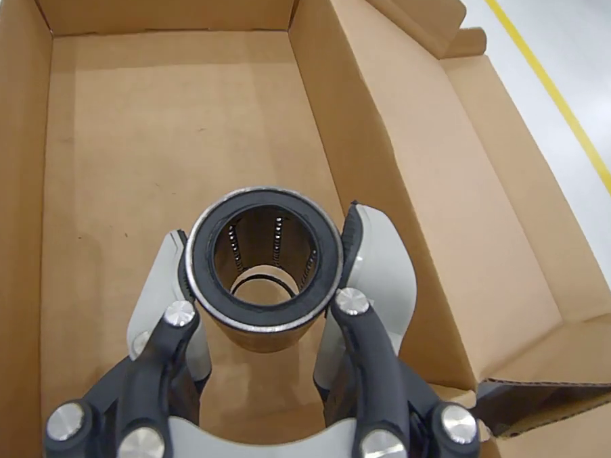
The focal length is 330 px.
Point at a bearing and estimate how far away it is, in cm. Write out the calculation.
Position in the image: (208, 275)
Opposite edges: (208, 314), (323, 210)
Size in pixels = sqrt((323 - 208)**2 + (314 - 210)**2) = 155 px
True size ~ 5.0 cm
Distance from the camera = focal length * true size / size in pixels = 330 * 5.0 / 155 = 10.6 cm
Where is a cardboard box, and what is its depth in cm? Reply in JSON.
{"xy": [181, 124], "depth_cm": 24.6}
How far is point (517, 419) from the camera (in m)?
0.143
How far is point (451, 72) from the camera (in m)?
0.358
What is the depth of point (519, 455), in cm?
14.0
